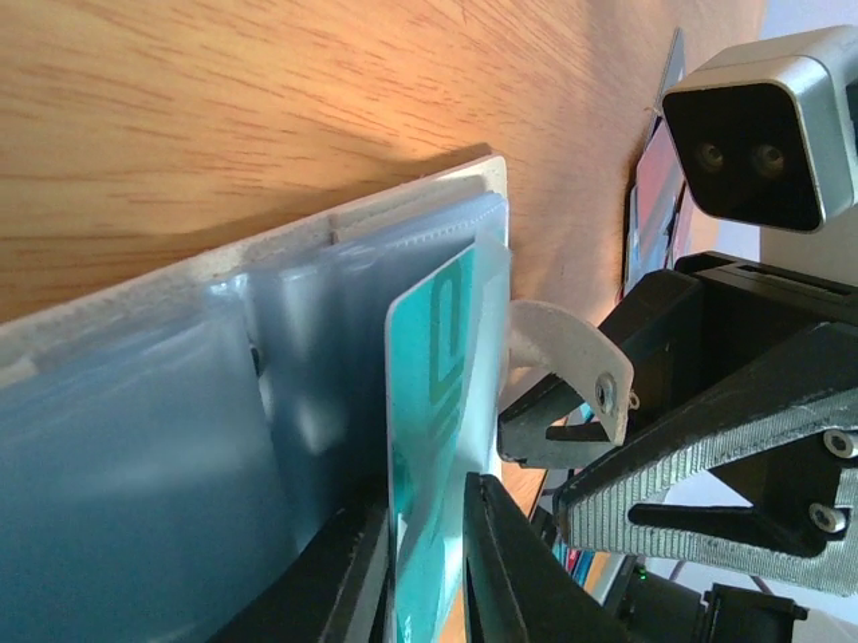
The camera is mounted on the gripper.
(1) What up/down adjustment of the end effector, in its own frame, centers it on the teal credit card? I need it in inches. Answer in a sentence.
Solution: In the eye-in-hand camera, the up/down gap between the gripper's aim and the teal credit card is 1.2 inches up.
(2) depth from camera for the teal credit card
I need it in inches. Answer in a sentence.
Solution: The teal credit card appears at a camera distance of 3.7 inches.
